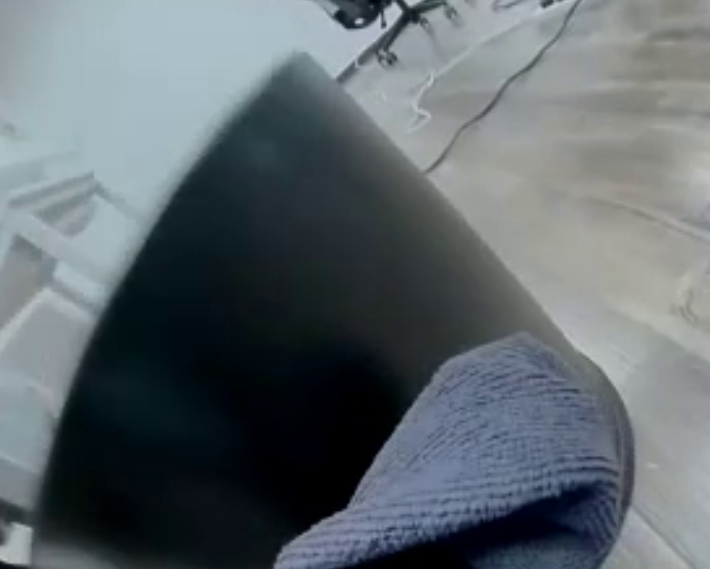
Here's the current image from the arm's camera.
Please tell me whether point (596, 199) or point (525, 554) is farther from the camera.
point (596, 199)
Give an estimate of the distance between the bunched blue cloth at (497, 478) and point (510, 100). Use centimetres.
~73.7 centimeters
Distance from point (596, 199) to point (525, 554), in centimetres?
~37.7 centimeters
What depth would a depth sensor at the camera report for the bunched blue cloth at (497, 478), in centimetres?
~6.0 centimeters
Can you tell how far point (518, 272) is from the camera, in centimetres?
~37.4 centimeters
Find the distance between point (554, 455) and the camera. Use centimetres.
~6.0 centimeters
